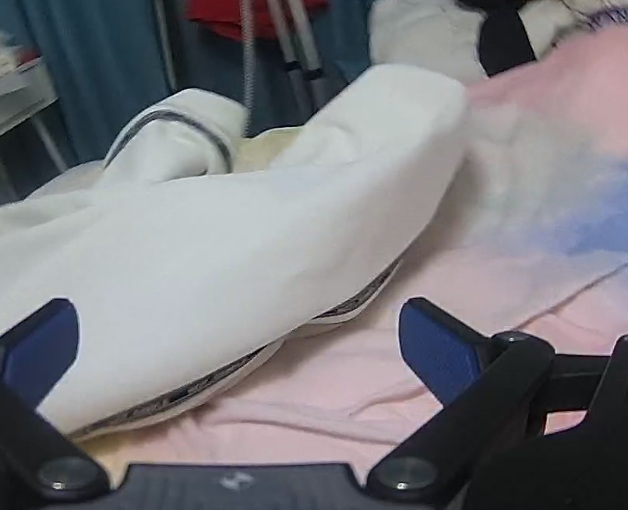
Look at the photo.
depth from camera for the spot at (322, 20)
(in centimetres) About 163.6 cm
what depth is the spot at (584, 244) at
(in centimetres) About 42.7 cm
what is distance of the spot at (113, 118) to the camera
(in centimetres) About 196.7 cm
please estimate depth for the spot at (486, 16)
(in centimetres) About 119.4 cm
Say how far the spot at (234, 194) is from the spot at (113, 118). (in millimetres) About 1768 mm
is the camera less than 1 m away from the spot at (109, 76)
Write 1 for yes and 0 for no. 0
